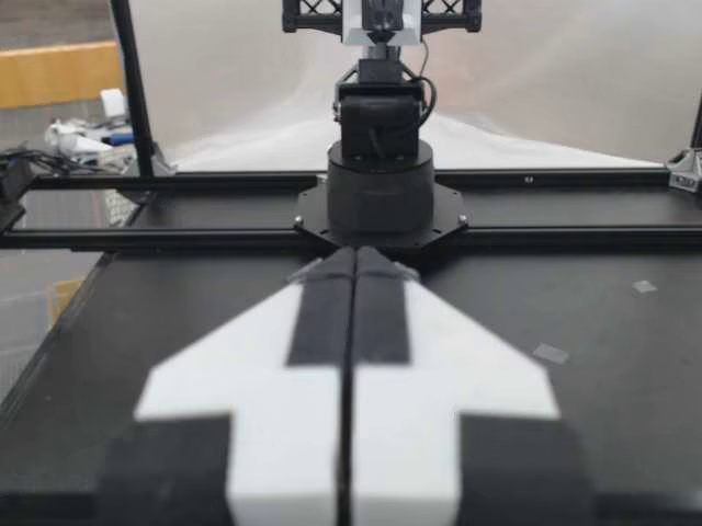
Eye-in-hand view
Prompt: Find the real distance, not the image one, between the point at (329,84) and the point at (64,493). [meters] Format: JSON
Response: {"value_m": 0.696}

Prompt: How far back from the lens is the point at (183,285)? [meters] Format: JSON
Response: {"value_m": 0.718}

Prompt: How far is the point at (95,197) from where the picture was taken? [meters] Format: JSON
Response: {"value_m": 1.010}

